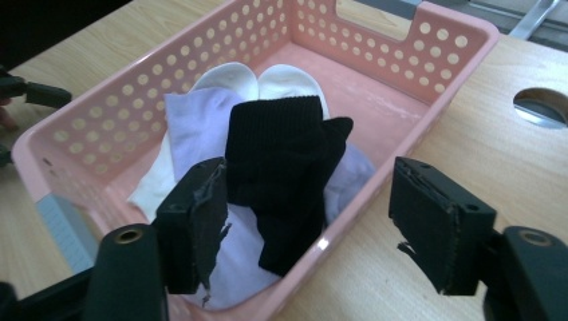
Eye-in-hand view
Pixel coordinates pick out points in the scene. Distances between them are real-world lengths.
how far is it point (367, 104) to point (414, 276)
0.159 m
How much distance separates the camera from point (243, 174)?
0.213 m
What's the distance to point (74, 166) from the camera position?
0.235 m
I want to know how far point (27, 236) is from the camera.
0.254 m
Which has the larger distance to the camera, point (481, 133) or point (81, 113)?
Point (481, 133)
Compare the depth of point (414, 276) and point (367, 104); which is closer to the camera?
Point (414, 276)
Give me the direct distance from point (74, 166) to point (481, 133).
0.346 m
